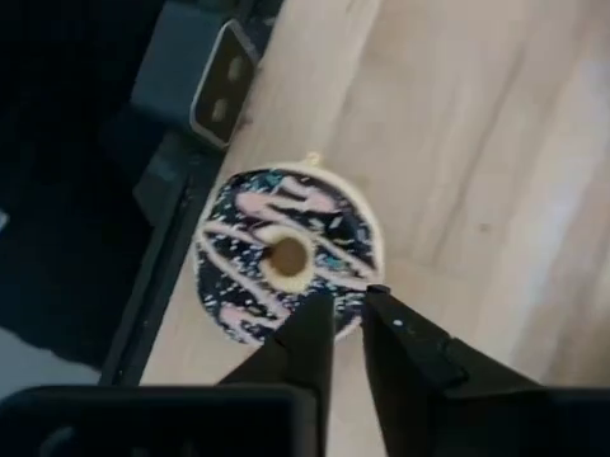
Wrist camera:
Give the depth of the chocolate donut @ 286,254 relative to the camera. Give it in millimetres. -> 171
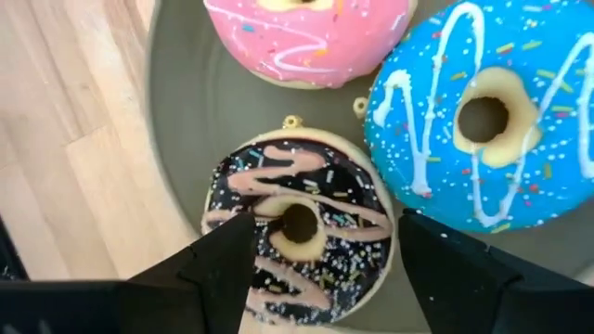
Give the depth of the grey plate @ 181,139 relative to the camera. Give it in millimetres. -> 147
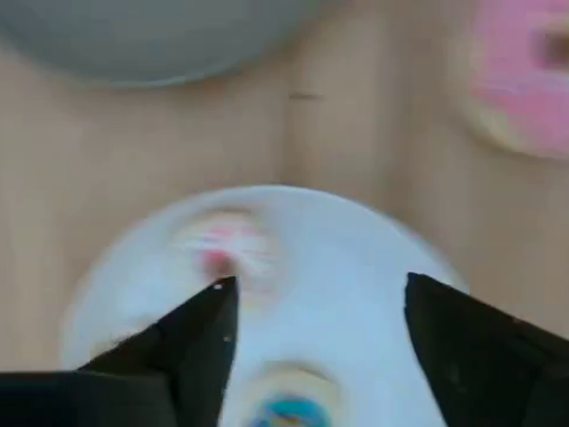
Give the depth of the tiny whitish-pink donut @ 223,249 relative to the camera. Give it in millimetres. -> 175
